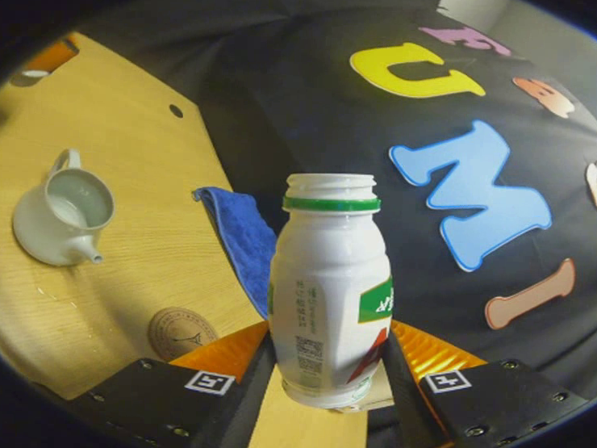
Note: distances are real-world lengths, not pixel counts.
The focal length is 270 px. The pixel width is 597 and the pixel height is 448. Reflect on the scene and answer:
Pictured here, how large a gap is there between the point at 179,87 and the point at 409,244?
72.6cm

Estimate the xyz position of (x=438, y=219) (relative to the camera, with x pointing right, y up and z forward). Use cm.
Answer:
(26.9, 1.5, 46.3)

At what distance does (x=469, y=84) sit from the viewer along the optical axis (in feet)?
1.546

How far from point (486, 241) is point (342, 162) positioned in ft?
1.136

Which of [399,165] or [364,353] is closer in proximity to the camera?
[364,353]

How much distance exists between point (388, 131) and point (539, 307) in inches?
21.87

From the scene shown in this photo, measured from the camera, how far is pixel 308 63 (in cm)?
56.7

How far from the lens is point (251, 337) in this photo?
0.389 ft

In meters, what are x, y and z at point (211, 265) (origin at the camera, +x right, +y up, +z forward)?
(-0.104, -0.053, 0.301)

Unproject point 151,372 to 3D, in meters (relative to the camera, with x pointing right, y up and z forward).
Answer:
(-0.053, -0.056, 0.068)

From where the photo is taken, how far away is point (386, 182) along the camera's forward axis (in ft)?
1.636

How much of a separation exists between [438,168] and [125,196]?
1.717 feet

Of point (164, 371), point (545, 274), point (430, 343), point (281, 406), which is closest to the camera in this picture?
point (164, 371)

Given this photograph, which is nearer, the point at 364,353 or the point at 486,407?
the point at 486,407

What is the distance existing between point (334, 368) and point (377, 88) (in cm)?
62.8

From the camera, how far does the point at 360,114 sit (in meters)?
0.533

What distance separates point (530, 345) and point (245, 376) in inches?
25.73

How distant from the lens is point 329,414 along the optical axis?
30.2 centimetres

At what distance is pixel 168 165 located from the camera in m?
0.325

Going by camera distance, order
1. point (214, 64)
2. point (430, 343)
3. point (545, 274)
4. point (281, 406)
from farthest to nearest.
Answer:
point (214, 64), point (545, 274), point (281, 406), point (430, 343)

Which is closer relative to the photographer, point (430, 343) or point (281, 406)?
point (430, 343)

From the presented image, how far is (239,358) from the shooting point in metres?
0.096

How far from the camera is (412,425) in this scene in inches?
2.26
